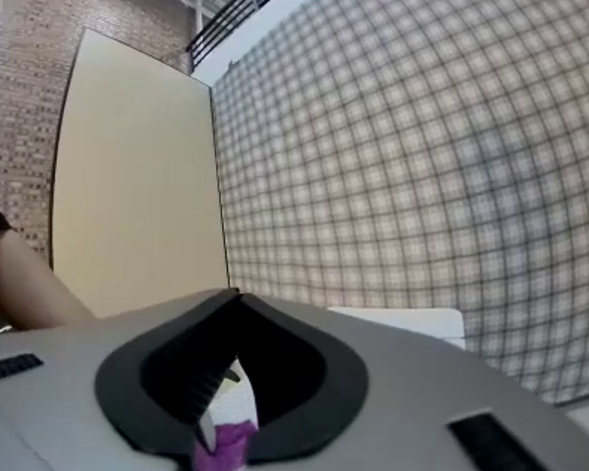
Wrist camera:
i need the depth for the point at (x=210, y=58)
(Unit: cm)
Approx. 212.1 cm.

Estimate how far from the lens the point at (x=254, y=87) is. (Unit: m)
Approx. 0.986 m.

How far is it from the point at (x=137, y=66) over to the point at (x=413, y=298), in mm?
Approx. 1549 mm.

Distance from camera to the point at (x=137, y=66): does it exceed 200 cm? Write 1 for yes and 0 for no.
0

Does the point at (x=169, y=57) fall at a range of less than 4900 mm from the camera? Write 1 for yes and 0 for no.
1

